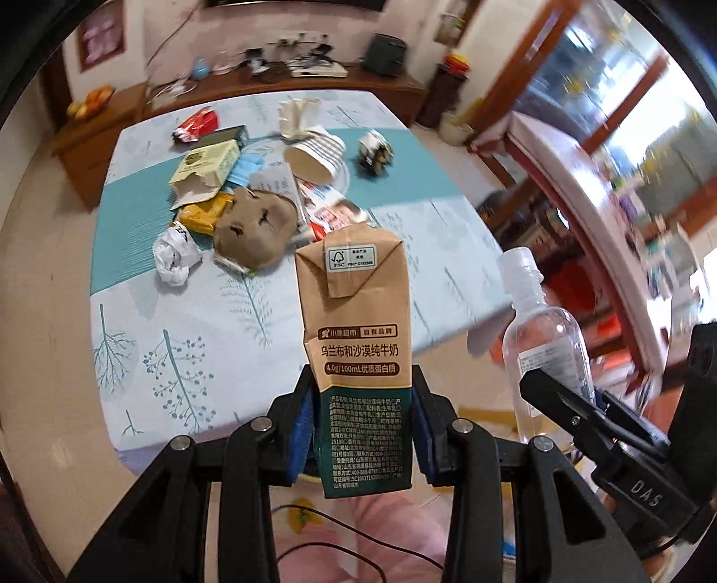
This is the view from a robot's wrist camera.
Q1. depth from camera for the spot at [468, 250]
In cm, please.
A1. ~42.2 cm

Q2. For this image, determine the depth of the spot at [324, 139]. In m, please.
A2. ~0.372 m

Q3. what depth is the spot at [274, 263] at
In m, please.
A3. ~0.326 m

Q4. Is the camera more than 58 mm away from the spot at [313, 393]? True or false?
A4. True

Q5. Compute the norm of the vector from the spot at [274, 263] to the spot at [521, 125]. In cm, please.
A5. ~103.8 cm

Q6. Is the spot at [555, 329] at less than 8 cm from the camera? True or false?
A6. False

